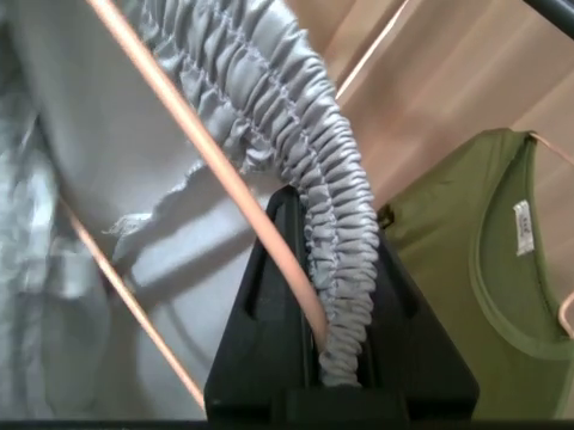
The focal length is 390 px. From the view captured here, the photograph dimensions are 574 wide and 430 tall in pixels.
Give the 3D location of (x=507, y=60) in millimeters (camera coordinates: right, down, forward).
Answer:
(306, -215, 530)

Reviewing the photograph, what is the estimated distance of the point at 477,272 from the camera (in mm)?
382

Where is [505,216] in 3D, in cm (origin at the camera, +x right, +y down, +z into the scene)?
(21.9, 0.2, 38.5)

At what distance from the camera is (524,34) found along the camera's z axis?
50.6 cm

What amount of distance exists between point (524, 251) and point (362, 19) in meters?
0.464

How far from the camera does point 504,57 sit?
531 mm

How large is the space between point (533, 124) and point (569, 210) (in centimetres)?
13.8

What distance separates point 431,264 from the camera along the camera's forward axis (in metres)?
0.470

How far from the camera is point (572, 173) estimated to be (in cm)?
53.8

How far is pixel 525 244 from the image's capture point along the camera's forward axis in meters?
0.341

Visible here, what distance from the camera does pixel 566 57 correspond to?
1.605 feet

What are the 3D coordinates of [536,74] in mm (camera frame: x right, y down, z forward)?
(336, -190, 515)

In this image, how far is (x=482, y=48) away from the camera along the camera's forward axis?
0.543 meters

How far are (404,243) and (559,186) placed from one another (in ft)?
0.795

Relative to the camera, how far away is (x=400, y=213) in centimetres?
59.7

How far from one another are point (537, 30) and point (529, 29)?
0.033 feet
